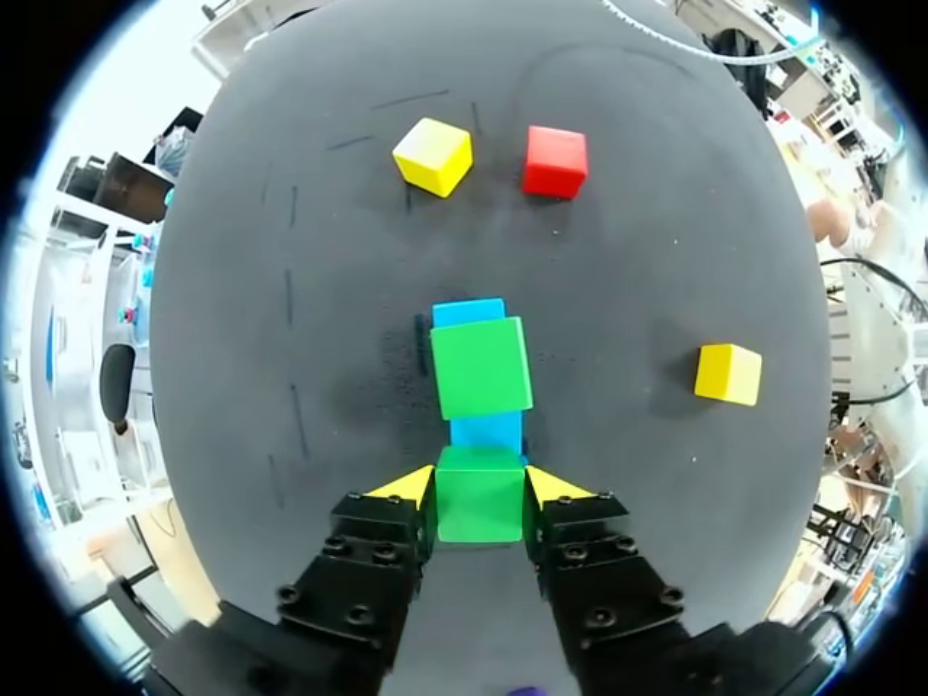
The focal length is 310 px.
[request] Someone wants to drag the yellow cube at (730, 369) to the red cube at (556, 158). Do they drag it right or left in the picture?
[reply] Left.
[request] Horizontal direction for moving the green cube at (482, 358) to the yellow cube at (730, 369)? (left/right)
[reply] Right.
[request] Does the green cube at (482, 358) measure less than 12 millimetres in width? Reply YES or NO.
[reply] NO.
